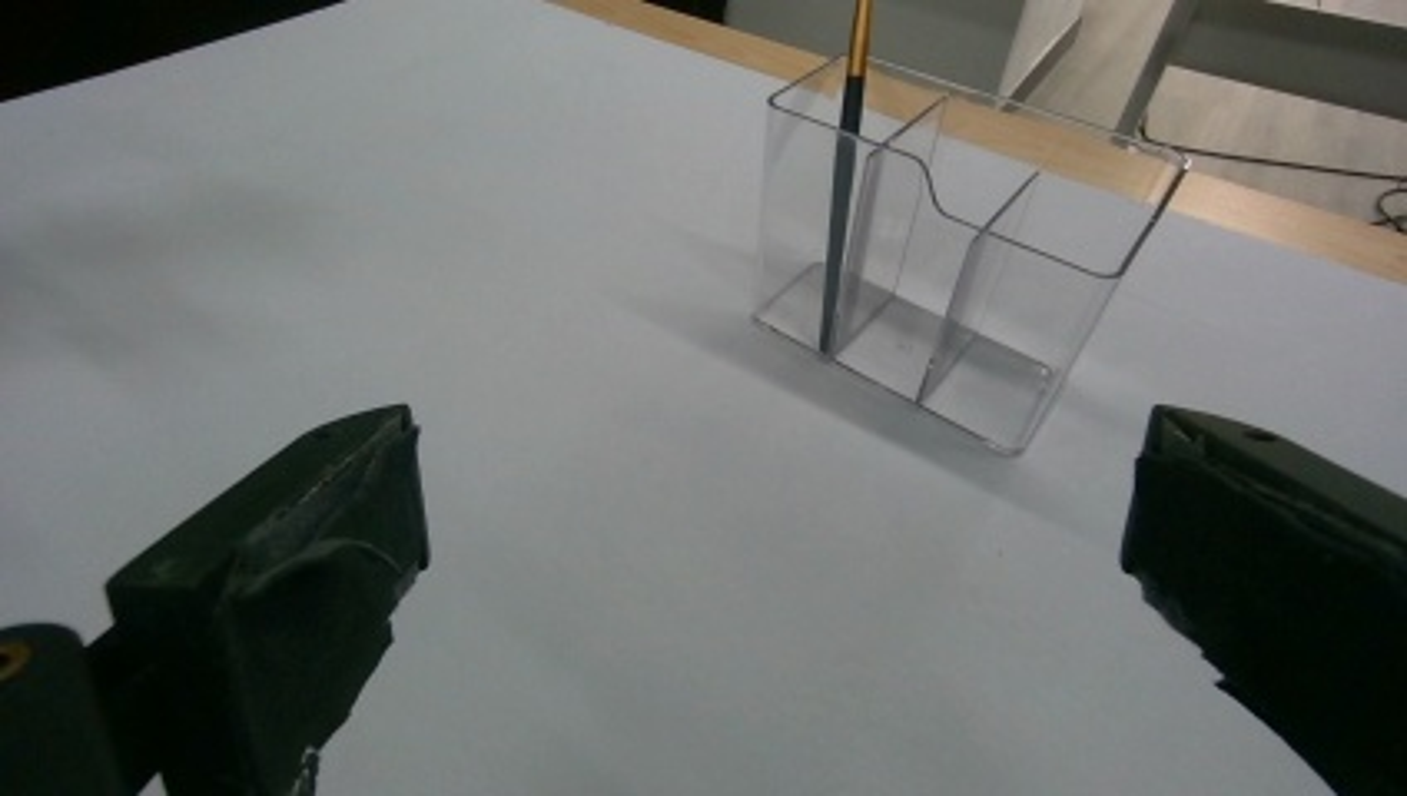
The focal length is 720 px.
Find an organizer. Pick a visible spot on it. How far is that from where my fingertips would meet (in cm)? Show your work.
Where the fingertips would meet: at (759, 439), depth ≈ 11.2 cm
Organizer: at (1010, 200), depth ≈ 24.7 cm
Ahead = object depth - fingertip depth = 24.7 - 11.2 = 13.5 cm
Right of the fingertips ≈ 9.7 cm
Down from the fingertips ≈ -7.4 cm
Straight-line distance = √(ahead² + right² + down²) = √(13.5² + 9.7² + (-7.4)²) = 18.2 cm
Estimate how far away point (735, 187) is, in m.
0.40
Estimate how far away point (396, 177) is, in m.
0.40
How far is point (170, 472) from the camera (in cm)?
26.3
